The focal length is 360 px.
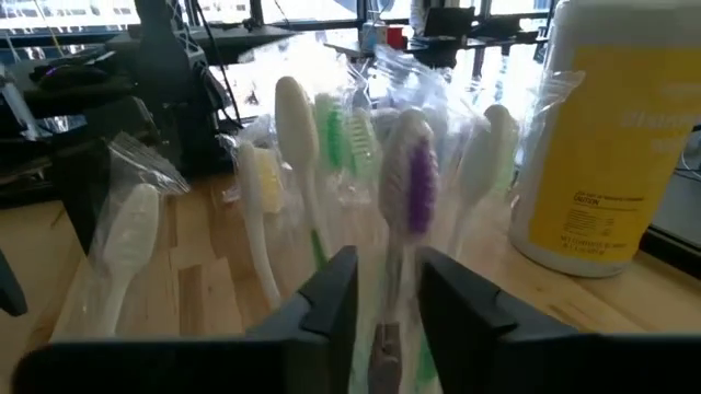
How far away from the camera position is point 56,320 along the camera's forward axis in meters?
0.274

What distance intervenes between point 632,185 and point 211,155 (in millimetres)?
484

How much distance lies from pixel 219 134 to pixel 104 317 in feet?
1.423

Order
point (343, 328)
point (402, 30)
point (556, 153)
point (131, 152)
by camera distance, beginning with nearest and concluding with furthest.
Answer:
point (343, 328), point (131, 152), point (556, 153), point (402, 30)

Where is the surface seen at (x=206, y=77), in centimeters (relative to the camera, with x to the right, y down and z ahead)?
(-19.9, -15.8, 46.5)

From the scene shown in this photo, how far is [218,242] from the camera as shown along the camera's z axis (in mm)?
362

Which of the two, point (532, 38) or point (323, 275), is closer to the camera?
point (323, 275)

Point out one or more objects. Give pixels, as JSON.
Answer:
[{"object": "purple-bristled toothbrush", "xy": [409, 197]}]

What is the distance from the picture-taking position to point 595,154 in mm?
259

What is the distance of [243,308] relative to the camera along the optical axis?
282 millimetres

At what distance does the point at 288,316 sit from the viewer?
6.3 cm

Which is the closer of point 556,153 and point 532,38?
point 556,153

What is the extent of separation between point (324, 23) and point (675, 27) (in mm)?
3406

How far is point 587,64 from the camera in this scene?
9.51 inches

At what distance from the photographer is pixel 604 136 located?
251 mm

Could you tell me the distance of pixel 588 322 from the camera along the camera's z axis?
0.261 m

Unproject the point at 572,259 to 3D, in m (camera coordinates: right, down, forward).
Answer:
(0.183, 0.054, 0.300)

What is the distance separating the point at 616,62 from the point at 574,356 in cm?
26.1
